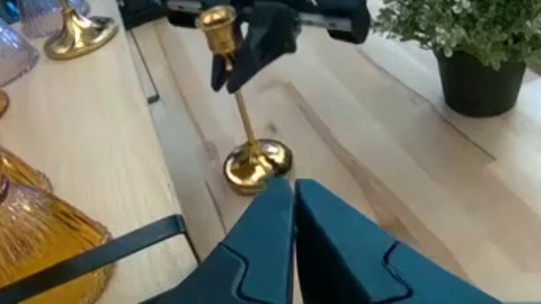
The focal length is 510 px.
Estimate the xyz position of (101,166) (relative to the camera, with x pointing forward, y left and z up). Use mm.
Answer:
(299, 101, -9)

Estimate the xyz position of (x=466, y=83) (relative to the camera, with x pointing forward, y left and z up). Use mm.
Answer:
(457, -175, 61)

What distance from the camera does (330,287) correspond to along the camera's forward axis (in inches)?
3.13

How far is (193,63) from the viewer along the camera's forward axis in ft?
2.195

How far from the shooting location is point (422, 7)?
38.1 cm

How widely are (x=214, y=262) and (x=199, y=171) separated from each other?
1.453 ft

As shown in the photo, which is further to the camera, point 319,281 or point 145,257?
point 145,257

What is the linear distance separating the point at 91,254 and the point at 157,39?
0.564 meters

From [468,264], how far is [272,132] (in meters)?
0.232

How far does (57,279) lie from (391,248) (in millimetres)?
184

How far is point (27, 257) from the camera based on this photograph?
0.215 meters

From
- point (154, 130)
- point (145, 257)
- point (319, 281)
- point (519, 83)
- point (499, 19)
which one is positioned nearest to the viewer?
point (319, 281)

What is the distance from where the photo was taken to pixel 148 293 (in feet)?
0.745

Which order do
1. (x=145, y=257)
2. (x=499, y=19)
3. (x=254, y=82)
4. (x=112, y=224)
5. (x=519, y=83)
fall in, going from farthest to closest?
(x=254, y=82) → (x=519, y=83) → (x=499, y=19) → (x=112, y=224) → (x=145, y=257)

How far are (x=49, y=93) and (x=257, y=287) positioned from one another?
36.7 centimetres

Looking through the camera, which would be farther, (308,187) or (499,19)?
(499,19)

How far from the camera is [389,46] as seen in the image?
60.0cm

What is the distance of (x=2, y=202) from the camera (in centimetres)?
21.2

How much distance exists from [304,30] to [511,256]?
40.3cm

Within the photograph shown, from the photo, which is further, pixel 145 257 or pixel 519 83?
pixel 519 83

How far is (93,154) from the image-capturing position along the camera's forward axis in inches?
12.19

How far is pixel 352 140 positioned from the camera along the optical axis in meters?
0.493

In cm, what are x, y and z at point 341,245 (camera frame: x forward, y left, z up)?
(7.6, -1.0, -1.4)
